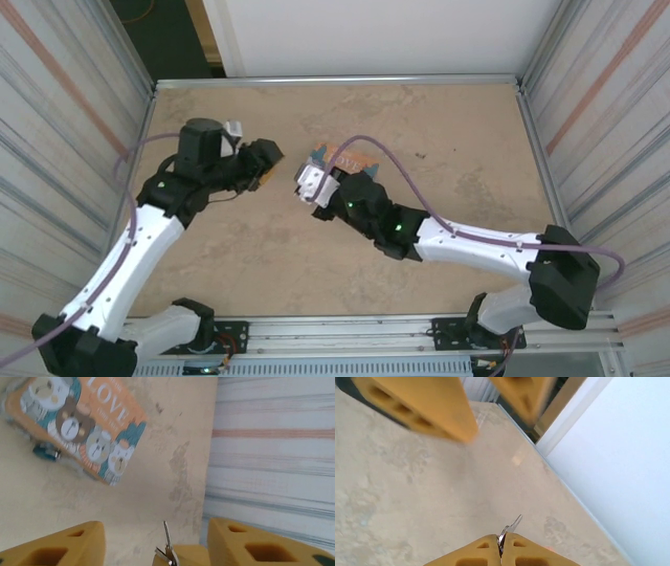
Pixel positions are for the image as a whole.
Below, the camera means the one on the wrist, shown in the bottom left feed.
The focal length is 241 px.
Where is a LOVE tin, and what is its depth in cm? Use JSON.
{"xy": [81, 408], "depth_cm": 29.3}
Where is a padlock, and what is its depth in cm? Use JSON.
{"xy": [47, 453], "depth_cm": 30.4}
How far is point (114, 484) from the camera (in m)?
0.341
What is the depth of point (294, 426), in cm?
73.9
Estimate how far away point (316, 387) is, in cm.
72.6
